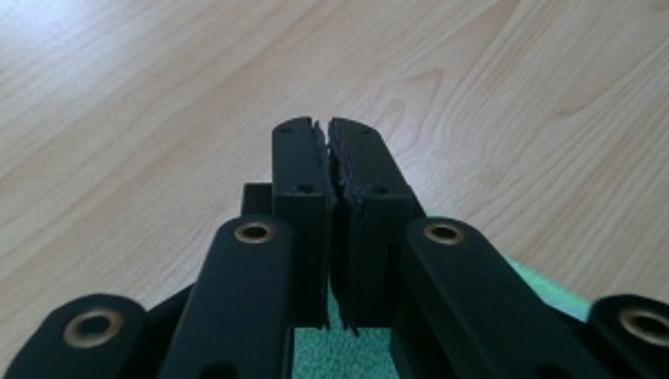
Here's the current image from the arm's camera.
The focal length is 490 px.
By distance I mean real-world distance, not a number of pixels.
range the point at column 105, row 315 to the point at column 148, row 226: 11.4cm
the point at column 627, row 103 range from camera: 21.7cm
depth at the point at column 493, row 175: 19.4cm
